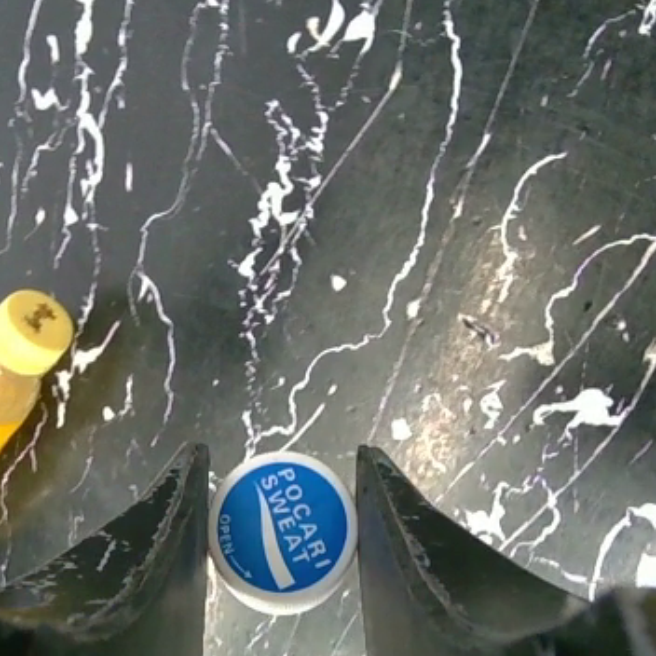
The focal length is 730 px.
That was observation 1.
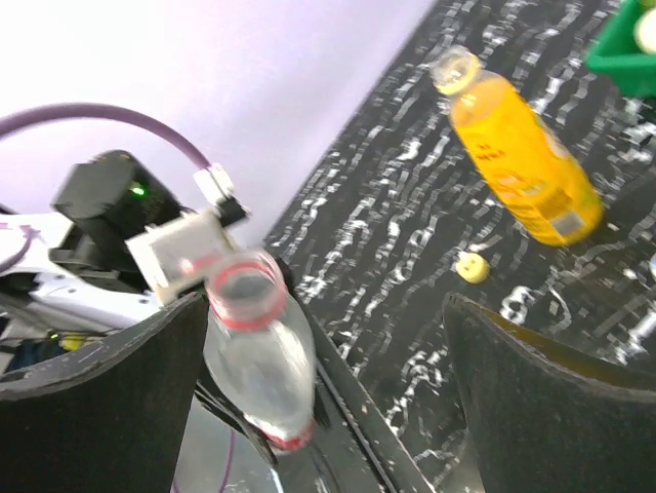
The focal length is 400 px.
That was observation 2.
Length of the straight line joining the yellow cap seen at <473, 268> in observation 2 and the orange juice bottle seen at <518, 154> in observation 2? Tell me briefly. Around 160 mm, point to point.
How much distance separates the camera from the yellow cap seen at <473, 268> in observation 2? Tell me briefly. I'd say 430 mm.
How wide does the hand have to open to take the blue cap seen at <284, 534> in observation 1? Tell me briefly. My estimate is 20 mm.
